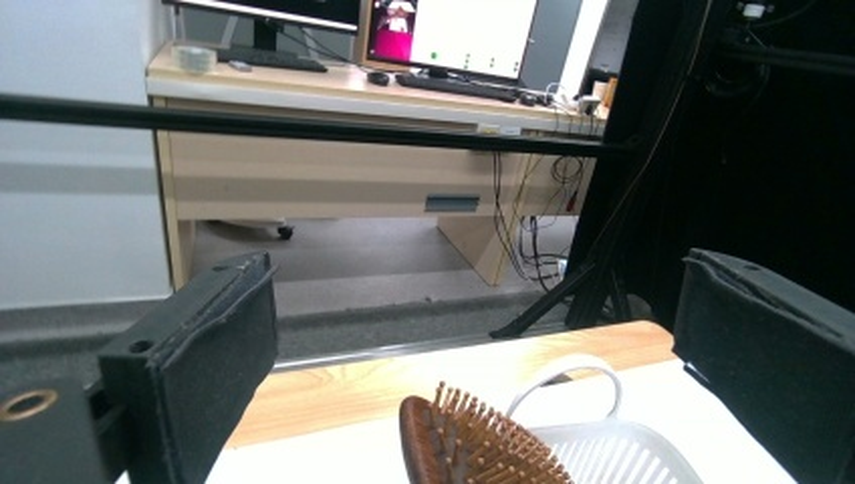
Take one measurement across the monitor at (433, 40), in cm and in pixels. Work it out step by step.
Actual size ~ 62.9 cm
Endpoints: (365, 40), (529, 40)
Apparent size = 529 - 365 = 164 px
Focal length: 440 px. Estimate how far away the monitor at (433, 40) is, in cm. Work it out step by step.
Distance = focal length * actual size / apparent size = 440 * 62.9 / 164 = 168.8 cm
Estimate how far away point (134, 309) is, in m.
1.303
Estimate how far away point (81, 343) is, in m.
1.178
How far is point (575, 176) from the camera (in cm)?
172.8
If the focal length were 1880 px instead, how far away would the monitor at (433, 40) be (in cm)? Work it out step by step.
Distance = focal length * actual size / apparent size = 1880 * 62.9 / 164 = 721.0 cm
